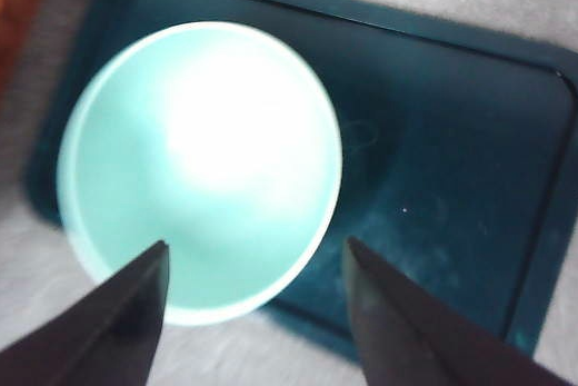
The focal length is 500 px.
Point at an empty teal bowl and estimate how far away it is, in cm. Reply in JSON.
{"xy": [201, 164], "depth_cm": 25.7}
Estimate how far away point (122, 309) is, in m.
0.09
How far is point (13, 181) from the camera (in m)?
0.30
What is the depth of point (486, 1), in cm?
24.0
